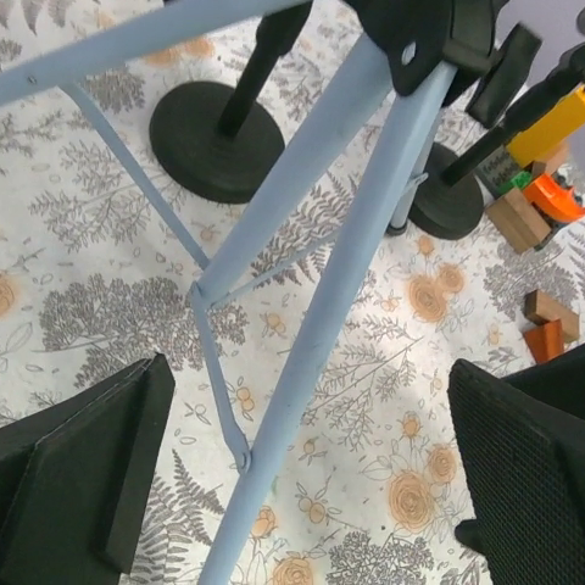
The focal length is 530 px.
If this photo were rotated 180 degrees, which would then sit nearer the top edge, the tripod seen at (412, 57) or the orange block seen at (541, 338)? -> the orange block
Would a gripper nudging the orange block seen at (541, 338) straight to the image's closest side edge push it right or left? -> right
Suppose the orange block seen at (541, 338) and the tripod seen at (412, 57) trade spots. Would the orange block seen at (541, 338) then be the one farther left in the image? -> yes
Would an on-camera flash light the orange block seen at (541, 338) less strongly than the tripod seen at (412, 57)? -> yes
